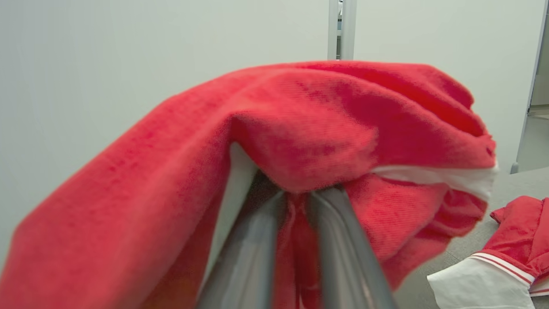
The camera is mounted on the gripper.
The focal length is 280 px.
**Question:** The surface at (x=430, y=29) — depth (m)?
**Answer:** It's about 0.842 metres away.

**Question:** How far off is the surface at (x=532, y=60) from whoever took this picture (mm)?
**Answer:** I'd estimate 1032 millimetres.

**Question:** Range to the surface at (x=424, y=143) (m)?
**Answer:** It's about 0.088 metres away.

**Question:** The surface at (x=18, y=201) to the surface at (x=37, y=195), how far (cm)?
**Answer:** Roughly 4.1 centimetres.

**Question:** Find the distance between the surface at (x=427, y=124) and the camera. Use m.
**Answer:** About 0.085 metres.

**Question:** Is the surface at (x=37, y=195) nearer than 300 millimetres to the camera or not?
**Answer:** no

